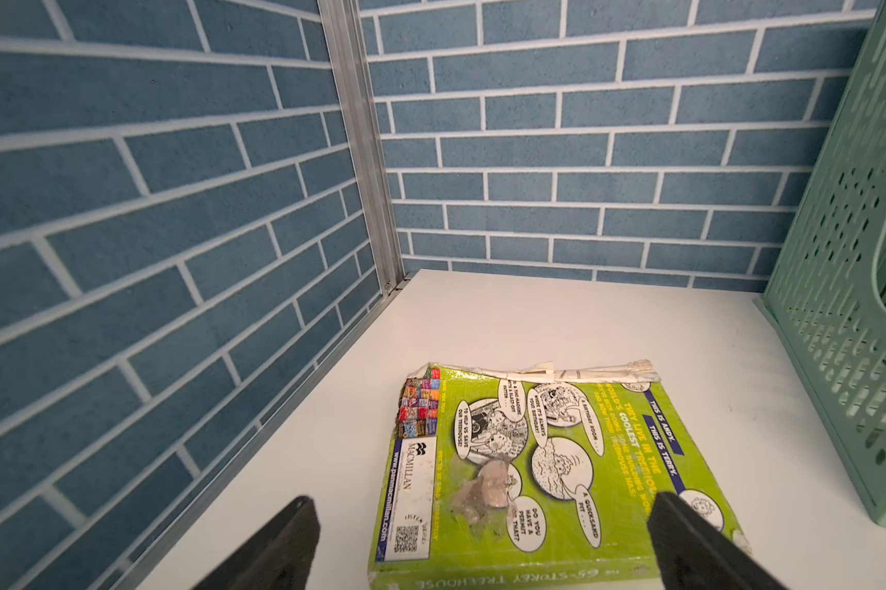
**Question:** Q: how far are the fingertips from the green cartoon book at <536, 464>?
**Answer:** Around 12.7 cm

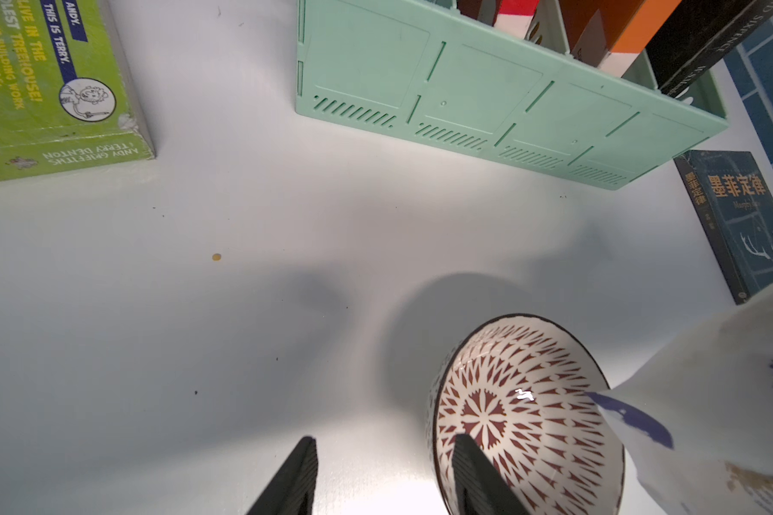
**Question:** Q: how far are the fingertips from the breakfast bowl at <527, 414>?
**Answer:** Around 13.8 cm

